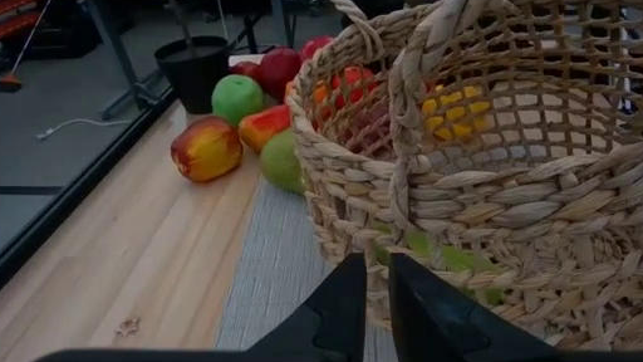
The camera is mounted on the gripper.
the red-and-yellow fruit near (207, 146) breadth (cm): 8.4
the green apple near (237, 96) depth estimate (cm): 60.1
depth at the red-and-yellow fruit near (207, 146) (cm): 51.0
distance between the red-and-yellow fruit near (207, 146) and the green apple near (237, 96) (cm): 12.7
